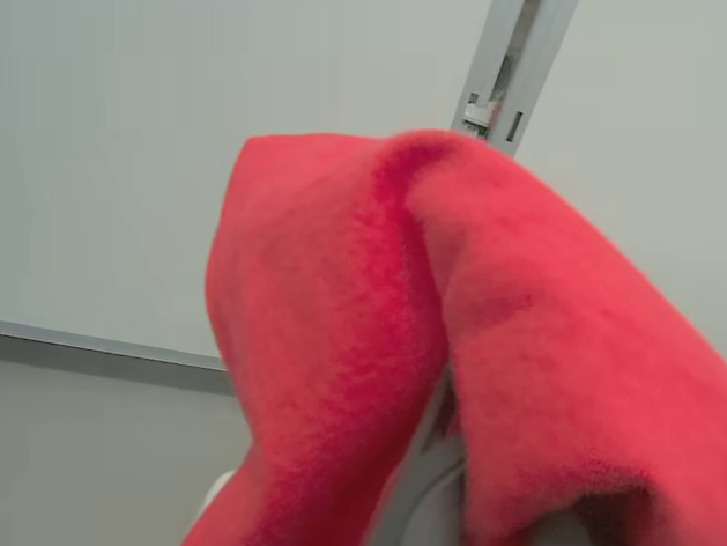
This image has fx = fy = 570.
Query: Where along the depth axis is point (78, 503), counting from the camera?
A. 14.4 cm
B. 65.5 cm
C. 30.7 cm
Result: B. 65.5 cm
Query: Where along the depth axis is point (19, 289), counting from the camera?
A. 36.2 cm
B. 76.0 cm
Result: B. 76.0 cm
Query: Where along the depth axis is point (635, 137), counting from the camera?
A. 103.0 cm
B. 66.3 cm
Result: B. 66.3 cm
Query: Where along the depth axis is point (592, 113), counting from the camera?
A. 65.1 cm
B. 7.3 cm
C. 15.2 cm
D. 31.4 cm
Result: A. 65.1 cm
Query: Where along the depth axis is point (424, 30), counting from the camera?
A. 122.3 cm
B. 61.5 cm
Result: B. 61.5 cm
